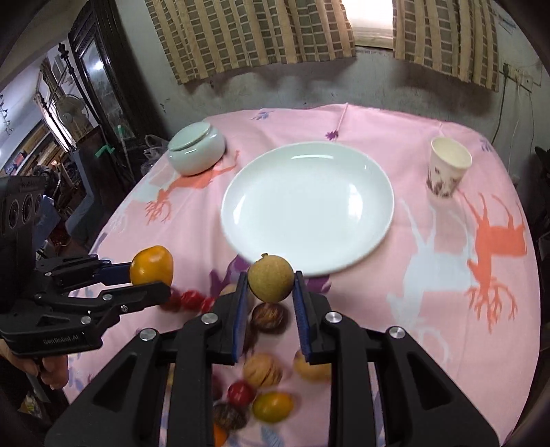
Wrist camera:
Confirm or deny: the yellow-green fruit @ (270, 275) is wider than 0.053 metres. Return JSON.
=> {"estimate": false}
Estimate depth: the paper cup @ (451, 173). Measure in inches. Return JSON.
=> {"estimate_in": 8.3}
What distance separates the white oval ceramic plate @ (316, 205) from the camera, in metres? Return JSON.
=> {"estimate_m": 0.314}
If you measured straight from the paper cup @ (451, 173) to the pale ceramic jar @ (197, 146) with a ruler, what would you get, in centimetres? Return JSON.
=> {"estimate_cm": 46.1}
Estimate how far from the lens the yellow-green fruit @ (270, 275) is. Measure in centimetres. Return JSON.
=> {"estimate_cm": 10.5}
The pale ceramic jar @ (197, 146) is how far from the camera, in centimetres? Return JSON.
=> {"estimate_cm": 40.5}
